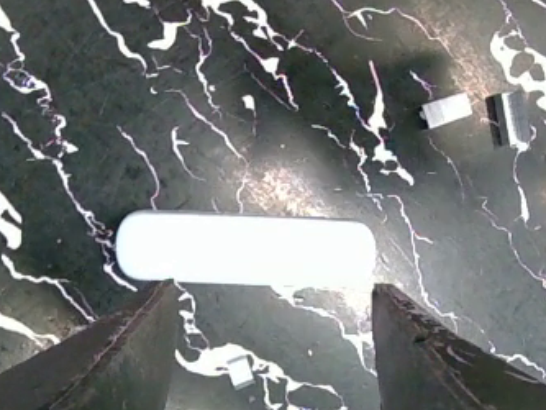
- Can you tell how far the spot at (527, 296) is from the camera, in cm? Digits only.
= 33.6
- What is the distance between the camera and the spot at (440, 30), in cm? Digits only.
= 32.6
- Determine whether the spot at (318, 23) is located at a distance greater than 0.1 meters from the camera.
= yes
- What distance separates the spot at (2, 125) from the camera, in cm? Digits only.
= 27.9
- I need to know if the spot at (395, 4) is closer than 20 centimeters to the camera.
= no
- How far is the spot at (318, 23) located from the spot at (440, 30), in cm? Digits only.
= 6.5
